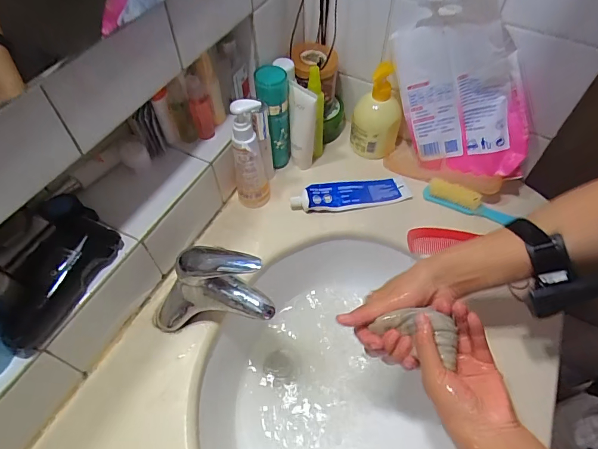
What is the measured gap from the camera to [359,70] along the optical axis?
0.710 metres

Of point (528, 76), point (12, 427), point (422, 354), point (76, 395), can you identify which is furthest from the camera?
point (12, 427)

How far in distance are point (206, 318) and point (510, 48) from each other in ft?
1.810

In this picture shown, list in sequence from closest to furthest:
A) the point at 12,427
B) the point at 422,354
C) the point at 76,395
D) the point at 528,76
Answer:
the point at 422,354, the point at 76,395, the point at 528,76, the point at 12,427

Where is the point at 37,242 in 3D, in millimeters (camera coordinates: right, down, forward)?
(-280, 19, 434)

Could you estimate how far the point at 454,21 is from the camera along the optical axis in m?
0.503

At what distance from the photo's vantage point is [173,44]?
0.425 m

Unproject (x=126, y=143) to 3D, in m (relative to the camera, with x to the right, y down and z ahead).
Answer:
(-0.230, -0.108, 0.536)

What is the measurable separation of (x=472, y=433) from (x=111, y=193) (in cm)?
51.3

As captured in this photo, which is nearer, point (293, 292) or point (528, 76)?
point (528, 76)

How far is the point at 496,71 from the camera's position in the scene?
0.538 meters

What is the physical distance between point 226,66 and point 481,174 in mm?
429

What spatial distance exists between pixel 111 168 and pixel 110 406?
301 mm

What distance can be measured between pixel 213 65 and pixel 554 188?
0.651 m

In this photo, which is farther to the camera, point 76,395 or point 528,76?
point 528,76

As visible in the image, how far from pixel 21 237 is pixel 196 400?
271 millimetres

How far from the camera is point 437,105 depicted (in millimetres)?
612

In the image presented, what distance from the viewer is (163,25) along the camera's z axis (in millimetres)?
406

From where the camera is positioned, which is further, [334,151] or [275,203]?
[334,151]

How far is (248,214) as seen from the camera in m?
0.643

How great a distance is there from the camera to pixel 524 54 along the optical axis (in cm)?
52.1

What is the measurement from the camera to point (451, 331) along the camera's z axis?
1.334ft

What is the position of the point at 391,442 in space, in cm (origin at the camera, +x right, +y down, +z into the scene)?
(13.3, 31.0, 54.9)
